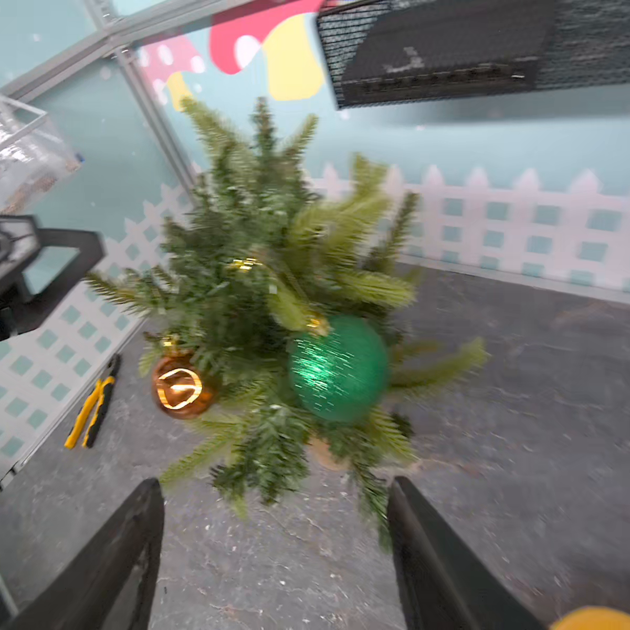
**How broad is the glittery green ball at 338,368?**
approximately 57 mm

**Give me the range from the camera to the glittery green ball at 338,368.**
approximately 191 mm

